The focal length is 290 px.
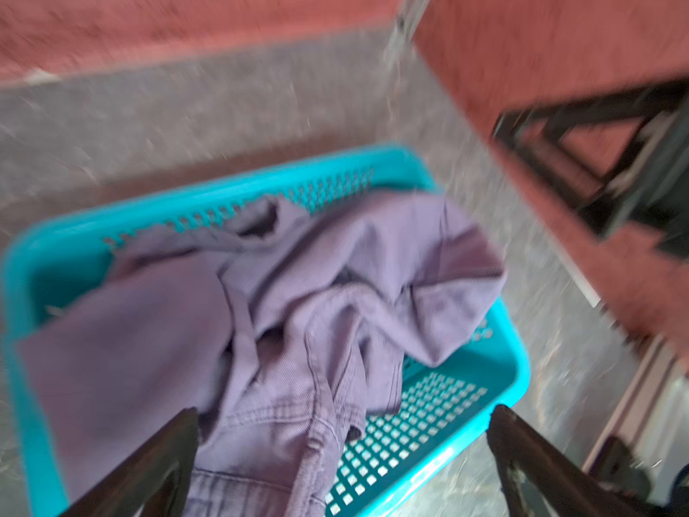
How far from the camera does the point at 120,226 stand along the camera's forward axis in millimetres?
215

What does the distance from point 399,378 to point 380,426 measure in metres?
0.05

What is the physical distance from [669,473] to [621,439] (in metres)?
0.10

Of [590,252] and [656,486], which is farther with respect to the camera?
[590,252]

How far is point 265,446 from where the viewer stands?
0.21 metres

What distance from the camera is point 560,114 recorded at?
14.9 cm

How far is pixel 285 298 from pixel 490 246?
0.21m

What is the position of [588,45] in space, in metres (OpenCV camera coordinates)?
(0.362, -0.297, 0.431)

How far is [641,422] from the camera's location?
1.417 feet

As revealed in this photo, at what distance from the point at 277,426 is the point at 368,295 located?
130 mm

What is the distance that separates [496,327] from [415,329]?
0.08 m

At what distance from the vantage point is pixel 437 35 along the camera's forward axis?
605 mm

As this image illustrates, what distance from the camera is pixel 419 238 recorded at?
0.31 m

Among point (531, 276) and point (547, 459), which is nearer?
point (547, 459)

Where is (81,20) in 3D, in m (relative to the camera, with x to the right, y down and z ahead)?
(-0.299, -0.255, 0.331)

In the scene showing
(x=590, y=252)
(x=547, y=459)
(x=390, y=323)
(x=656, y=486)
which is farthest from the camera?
(x=590, y=252)

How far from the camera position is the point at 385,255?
291 mm

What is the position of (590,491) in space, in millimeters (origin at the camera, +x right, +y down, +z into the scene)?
(52, 46, 62)

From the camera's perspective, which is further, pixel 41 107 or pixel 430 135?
pixel 430 135

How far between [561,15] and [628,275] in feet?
1.34

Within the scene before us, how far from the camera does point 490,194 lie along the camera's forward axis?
49.3 cm

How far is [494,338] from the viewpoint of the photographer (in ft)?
0.99

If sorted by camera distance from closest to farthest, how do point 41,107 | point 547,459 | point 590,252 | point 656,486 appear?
point 547,459 < point 41,107 < point 656,486 < point 590,252
